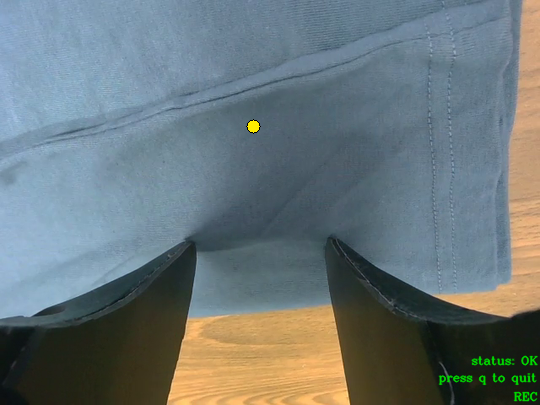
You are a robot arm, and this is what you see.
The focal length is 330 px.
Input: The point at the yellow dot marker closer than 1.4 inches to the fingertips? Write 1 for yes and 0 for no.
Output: 0
